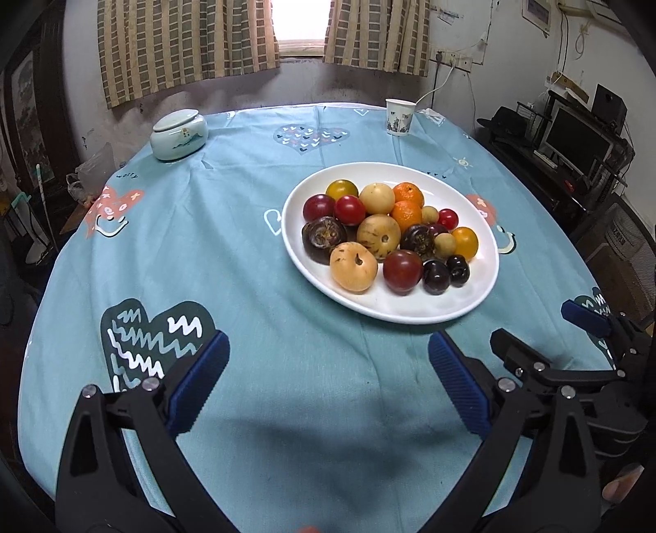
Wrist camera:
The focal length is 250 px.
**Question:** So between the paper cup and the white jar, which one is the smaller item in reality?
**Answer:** The paper cup.

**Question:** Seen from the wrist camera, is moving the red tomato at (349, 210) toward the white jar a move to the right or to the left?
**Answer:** Left.

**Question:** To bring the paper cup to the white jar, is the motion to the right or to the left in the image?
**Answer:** Left.

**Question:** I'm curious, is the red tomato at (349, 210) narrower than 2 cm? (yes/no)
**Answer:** No.

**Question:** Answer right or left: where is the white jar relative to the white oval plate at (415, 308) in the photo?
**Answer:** Left.

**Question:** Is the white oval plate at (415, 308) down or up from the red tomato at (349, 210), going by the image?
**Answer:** Down.

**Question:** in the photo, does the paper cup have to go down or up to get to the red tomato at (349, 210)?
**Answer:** Down.

